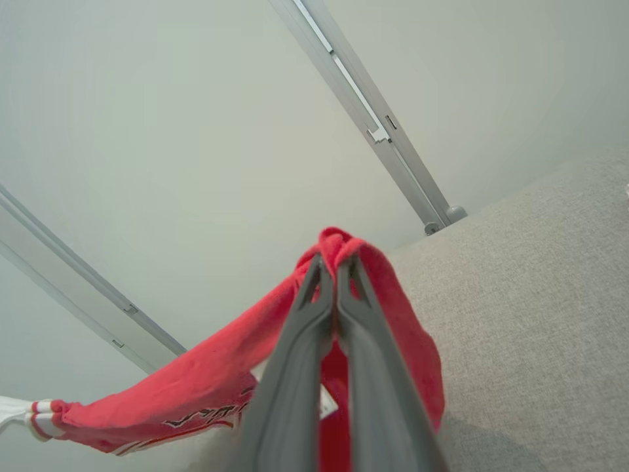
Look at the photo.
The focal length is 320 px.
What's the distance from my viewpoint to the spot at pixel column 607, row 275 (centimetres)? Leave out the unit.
23.3

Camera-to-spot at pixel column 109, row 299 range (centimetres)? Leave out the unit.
108.1

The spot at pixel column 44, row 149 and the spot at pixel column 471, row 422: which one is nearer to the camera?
spot at pixel column 471, row 422

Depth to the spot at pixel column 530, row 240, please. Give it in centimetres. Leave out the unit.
31.5

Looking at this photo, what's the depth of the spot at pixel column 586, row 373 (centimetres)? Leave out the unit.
19.4

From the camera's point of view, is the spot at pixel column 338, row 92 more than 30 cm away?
Yes.

